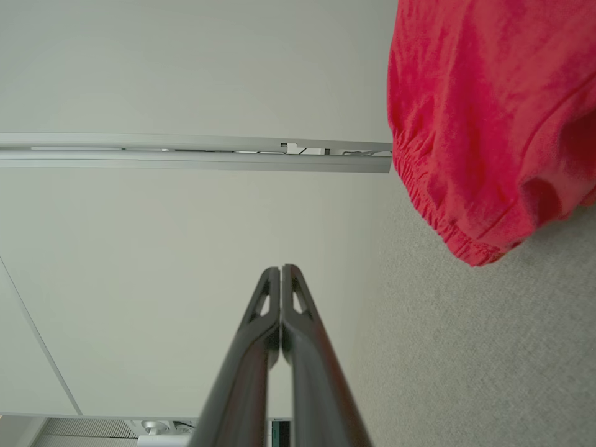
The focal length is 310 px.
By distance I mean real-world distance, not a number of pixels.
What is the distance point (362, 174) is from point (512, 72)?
0.563 meters

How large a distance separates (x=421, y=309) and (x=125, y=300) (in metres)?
0.790

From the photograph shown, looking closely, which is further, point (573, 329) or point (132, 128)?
point (132, 128)

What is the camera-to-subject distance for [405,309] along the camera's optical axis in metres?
0.320

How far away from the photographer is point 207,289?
0.794 meters

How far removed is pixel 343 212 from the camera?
2.317ft

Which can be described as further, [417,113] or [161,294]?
[161,294]

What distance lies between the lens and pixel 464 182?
5.36 inches

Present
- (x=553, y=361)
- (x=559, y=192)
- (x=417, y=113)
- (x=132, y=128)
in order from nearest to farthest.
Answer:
(x=559, y=192), (x=553, y=361), (x=417, y=113), (x=132, y=128)

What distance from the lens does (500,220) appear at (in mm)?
134

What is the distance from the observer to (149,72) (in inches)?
21.98

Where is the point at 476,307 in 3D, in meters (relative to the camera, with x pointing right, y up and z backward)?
(0.117, -0.055, -0.206)

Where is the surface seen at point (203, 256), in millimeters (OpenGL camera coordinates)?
(-235, -82, -746)

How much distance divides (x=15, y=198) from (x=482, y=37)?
91.0cm

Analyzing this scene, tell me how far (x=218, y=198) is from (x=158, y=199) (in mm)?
139

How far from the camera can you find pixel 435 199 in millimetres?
154

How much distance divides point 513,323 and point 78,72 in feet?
2.432

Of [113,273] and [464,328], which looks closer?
[464,328]

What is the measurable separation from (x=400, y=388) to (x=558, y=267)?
0.241 meters

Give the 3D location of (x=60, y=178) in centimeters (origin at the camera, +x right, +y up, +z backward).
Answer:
(-53.2, 10.1, -64.0)

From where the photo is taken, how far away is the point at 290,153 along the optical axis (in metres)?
0.633

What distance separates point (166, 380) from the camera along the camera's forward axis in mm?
954

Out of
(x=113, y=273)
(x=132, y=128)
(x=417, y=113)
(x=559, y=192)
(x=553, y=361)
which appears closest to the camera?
(x=559, y=192)
